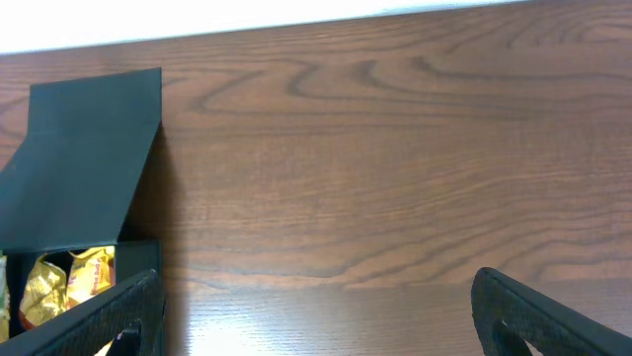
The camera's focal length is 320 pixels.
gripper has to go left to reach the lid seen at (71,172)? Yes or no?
yes
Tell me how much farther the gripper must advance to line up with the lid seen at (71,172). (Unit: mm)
approximately 286 mm
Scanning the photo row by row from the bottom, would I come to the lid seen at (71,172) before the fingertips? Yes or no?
no
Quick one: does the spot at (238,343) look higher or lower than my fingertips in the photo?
lower
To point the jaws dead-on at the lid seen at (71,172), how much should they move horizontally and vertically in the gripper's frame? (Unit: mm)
302 mm left, 88 mm down
